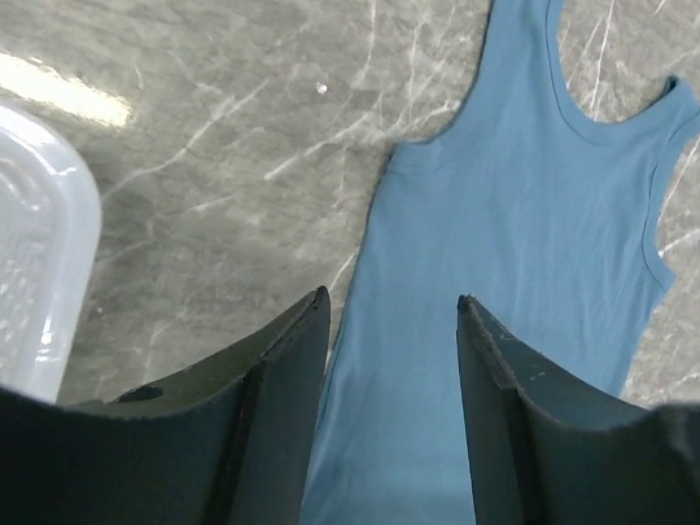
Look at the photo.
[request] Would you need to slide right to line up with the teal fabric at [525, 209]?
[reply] yep
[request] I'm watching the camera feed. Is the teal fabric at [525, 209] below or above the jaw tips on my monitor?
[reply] above
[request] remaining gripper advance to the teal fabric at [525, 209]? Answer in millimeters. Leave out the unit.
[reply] 213
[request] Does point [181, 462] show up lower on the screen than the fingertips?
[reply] yep
